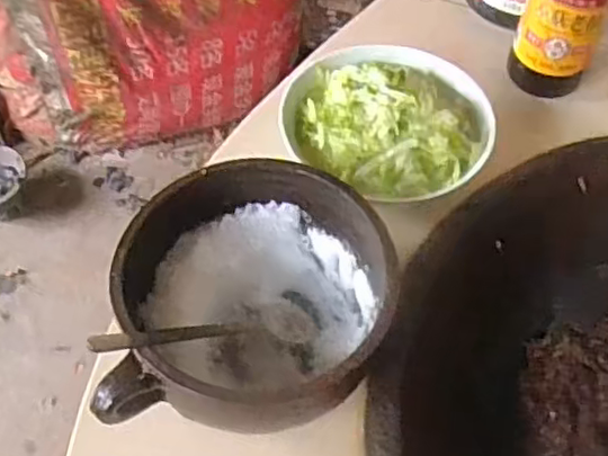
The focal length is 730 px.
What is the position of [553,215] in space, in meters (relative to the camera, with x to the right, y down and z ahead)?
(0.195, -0.009, 0.574)

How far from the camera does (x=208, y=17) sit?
53.52 inches

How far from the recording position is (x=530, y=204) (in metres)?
0.563

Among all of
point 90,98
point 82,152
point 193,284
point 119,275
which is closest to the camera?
point 119,275

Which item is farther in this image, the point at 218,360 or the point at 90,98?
the point at 90,98

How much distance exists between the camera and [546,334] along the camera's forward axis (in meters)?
0.573

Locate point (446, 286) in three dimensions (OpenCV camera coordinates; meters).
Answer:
(0.103, 0.043, 0.528)

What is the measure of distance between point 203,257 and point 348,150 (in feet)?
0.416

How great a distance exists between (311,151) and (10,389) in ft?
3.258

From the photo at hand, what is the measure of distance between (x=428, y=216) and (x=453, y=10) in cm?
25.2

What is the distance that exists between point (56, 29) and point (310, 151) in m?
0.949

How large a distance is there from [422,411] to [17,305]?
3.528 ft

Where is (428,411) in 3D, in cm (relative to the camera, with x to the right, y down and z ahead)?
(8.7, 12.9, 50.6)

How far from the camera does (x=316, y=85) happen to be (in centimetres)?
55.8

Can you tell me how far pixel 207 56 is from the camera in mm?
1446

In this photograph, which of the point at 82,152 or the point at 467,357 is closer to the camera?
the point at 467,357

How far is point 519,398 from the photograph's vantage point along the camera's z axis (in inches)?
21.05

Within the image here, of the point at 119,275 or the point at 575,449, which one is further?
the point at 575,449

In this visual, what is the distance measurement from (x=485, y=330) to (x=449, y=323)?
33 mm

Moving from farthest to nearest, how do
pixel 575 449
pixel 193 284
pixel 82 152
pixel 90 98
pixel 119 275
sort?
pixel 82 152, pixel 90 98, pixel 575 449, pixel 193 284, pixel 119 275

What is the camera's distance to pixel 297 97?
1.820 ft

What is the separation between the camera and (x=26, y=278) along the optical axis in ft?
4.600

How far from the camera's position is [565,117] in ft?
2.029
